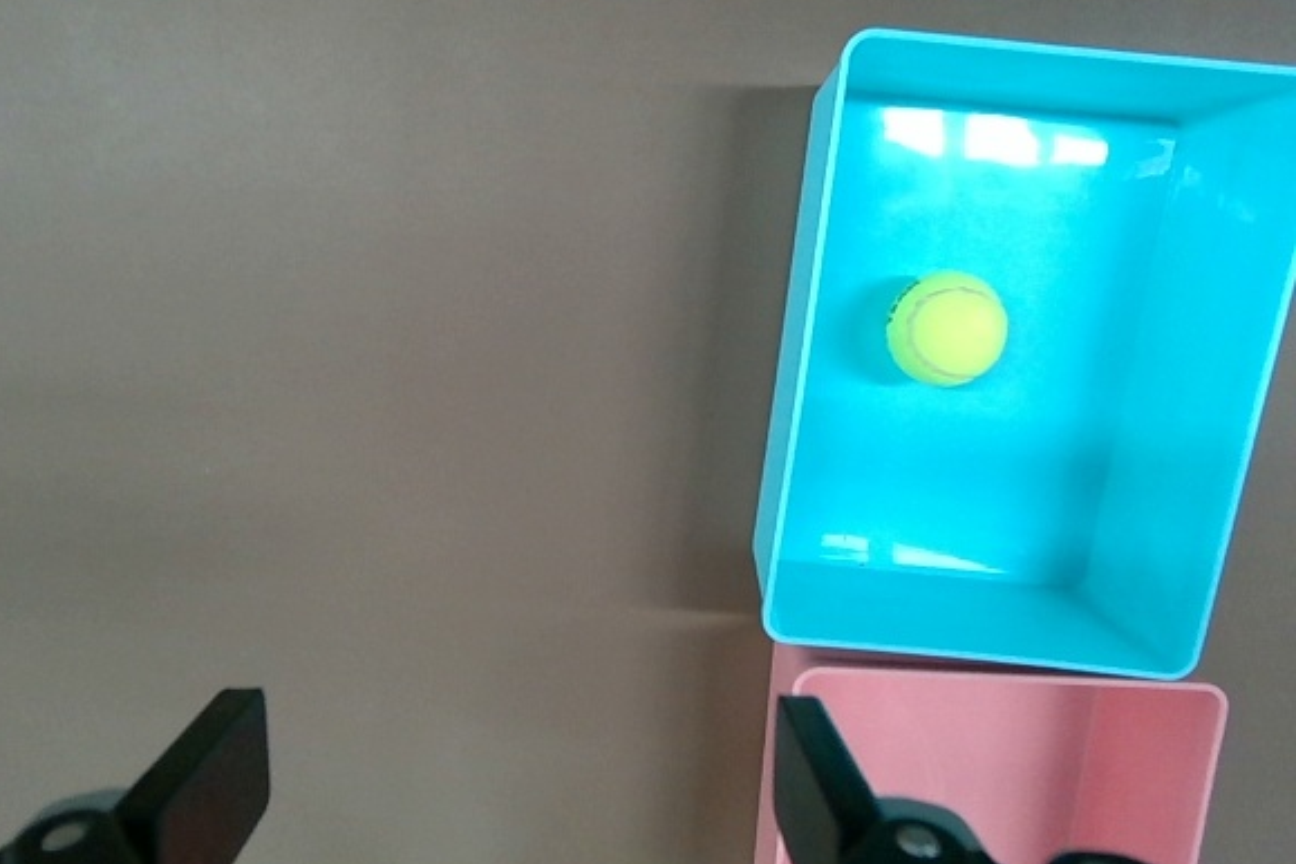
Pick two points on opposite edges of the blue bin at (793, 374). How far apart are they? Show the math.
Real size ≈ 31.8 cm
Opposite edges: (999, 664), (1059, 45)
Size in the image = sqrt((1059 - 999)^2 + (664 - 45)^2) = 622 px
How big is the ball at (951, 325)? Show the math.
Real size ≈ 6.6 cm
Opposite edges: (905, 372), (990, 287)
Size in the image = sqrt((990 - 905)^2 + (372 - 287)^2) = 120 px
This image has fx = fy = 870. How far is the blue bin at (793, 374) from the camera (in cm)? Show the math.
Distance from the camera = focal length * real size / size in the image = 870 * 31.8 / 622 = 44.5 cm
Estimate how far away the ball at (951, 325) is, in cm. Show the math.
Distance from the camera = focal length * real size / size in the image = 870 * 6.6 / 120 = 47.9 cm
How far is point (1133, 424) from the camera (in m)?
0.533
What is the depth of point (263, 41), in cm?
51.0
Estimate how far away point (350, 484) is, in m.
0.564
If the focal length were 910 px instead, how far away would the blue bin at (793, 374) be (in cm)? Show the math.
Distance from the camera = focal length * real size / size in the image = 910 * 31.8 / 622 = 46.5 cm
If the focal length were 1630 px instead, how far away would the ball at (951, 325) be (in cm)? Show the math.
Distance from the camera = focal length * real size / size in the image = 1630 * 6.6 / 120 = 89.7 cm
